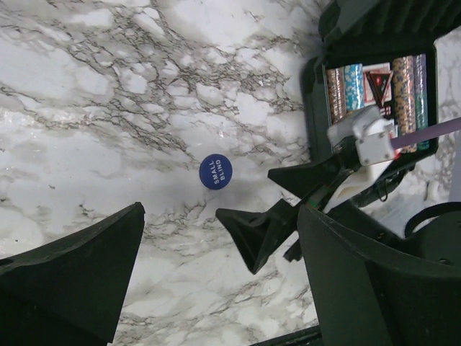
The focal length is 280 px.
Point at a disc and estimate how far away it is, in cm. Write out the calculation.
Location: (216, 172)
Edges: (215, 153), (215, 189)
Apparent span = 189 - 153 = 36 px
Real span: about 4.8 cm
Distance = focal length * real span / apparent span = 280 * 4.8 / 36 = 37.3 cm
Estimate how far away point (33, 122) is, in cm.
27.0
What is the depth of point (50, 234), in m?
0.287
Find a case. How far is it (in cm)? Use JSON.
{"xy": [374, 71], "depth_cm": 48.0}
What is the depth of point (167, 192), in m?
0.346
